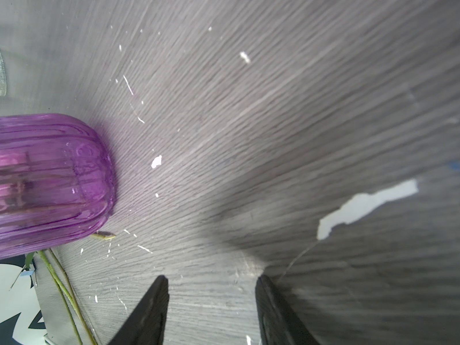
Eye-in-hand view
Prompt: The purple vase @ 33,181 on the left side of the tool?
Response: yes

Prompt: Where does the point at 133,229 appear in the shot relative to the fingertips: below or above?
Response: above

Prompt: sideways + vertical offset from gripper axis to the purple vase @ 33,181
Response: left: 12.4 centimeters; up: 2.3 centimeters

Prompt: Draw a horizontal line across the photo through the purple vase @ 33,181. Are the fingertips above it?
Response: no

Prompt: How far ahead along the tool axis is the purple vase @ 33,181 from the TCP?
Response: 5.6 centimeters

